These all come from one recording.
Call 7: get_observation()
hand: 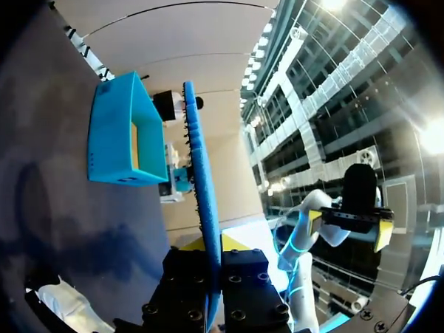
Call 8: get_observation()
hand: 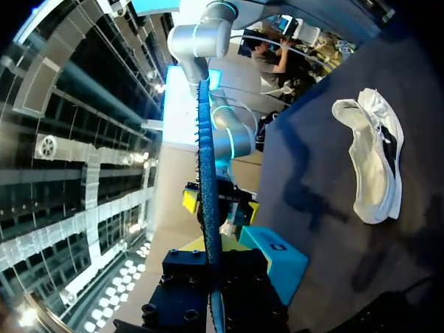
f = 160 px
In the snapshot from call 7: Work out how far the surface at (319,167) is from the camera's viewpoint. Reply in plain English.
Approximately 4.2 metres.
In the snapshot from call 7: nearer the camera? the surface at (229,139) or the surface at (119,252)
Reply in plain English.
The surface at (119,252) is in front.
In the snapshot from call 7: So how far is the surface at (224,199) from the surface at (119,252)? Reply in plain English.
Estimated: 2.1 metres.
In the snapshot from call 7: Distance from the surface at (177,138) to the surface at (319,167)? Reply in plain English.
About 4.2 metres, straight-line.
